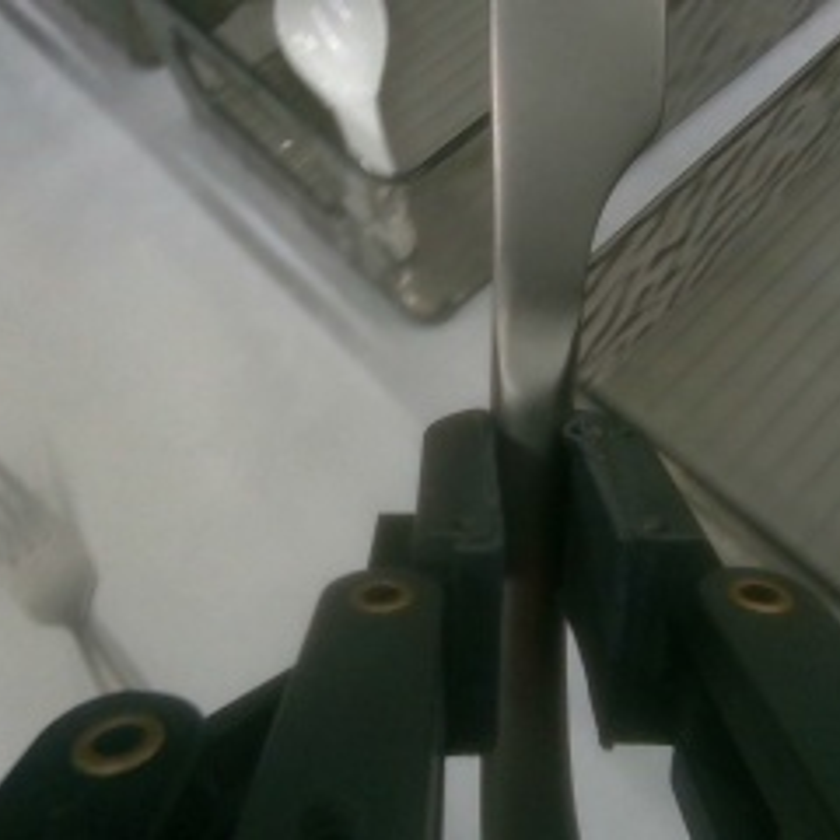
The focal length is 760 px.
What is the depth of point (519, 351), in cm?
8.8
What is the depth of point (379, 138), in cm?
27.6
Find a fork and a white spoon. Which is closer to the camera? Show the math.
Fork: pixel (22, 530), depth: about 24.6 cm
White spoon: pixel (320, 54), depth: about 29.3 cm
Depths: 24.6 < 29.3
Answer: fork
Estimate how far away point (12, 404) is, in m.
0.26
